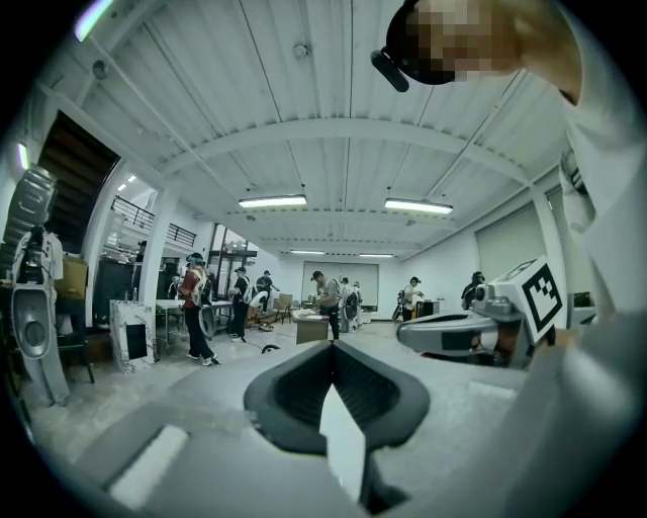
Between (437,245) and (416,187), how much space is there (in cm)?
247.0

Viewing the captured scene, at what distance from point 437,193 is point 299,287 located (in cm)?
452.8

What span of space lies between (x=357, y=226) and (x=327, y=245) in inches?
50.73

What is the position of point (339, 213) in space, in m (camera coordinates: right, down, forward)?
(0.230, -0.988, 3.003)

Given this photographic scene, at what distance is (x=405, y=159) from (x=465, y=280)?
110.61 inches

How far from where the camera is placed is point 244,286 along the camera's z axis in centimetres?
280.4

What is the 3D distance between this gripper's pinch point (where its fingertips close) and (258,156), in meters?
2.32

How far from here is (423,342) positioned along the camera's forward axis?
132 mm

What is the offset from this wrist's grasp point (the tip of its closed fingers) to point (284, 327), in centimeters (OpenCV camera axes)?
(-135.2, 196.2, 431.9)

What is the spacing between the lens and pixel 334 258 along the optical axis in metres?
5.04

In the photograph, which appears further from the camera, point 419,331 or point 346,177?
point 346,177

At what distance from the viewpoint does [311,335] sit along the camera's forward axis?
2.20 m

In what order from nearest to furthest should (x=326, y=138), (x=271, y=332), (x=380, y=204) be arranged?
(x=326, y=138) < (x=380, y=204) < (x=271, y=332)

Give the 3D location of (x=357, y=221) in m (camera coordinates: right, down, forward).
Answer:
(0.591, -0.832, 2.959)

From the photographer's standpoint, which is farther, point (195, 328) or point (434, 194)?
point (434, 194)

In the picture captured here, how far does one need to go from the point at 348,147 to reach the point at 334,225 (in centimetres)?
220.2

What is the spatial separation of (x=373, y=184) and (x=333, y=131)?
1165 millimetres

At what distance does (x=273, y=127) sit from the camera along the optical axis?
1231mm

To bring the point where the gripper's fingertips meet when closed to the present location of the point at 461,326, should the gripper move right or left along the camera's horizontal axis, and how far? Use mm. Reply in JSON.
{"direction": "right", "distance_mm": 121}

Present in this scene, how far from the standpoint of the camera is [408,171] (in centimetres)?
177.5

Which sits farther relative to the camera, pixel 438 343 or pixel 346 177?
pixel 346 177

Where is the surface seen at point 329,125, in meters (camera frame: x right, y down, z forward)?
(0.011, -1.330, 1.188)

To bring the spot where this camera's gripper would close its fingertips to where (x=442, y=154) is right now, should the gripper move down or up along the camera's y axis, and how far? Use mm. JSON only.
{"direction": "up", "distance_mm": 1377}

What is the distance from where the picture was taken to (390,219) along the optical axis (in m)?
2.87

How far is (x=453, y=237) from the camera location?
309.2 cm

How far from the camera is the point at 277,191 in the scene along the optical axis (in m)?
2.46

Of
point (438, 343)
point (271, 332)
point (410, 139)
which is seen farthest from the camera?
point (271, 332)
